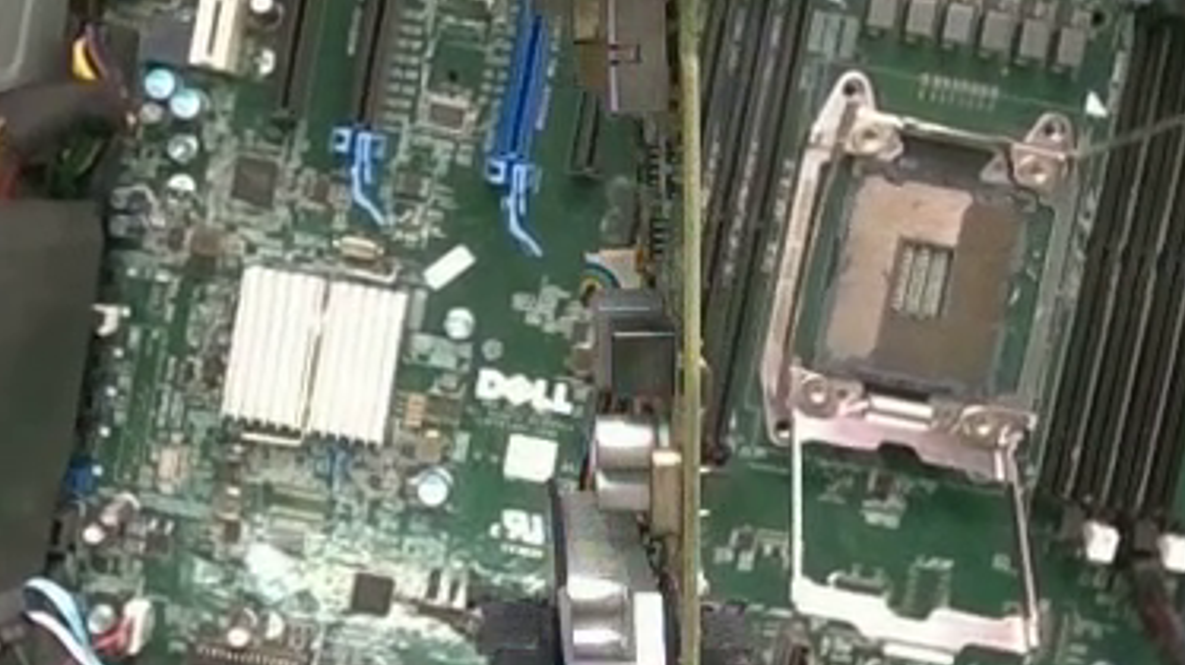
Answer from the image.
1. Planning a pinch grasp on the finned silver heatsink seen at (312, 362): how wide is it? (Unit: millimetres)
43 mm
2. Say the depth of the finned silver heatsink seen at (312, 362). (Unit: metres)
0.332 m
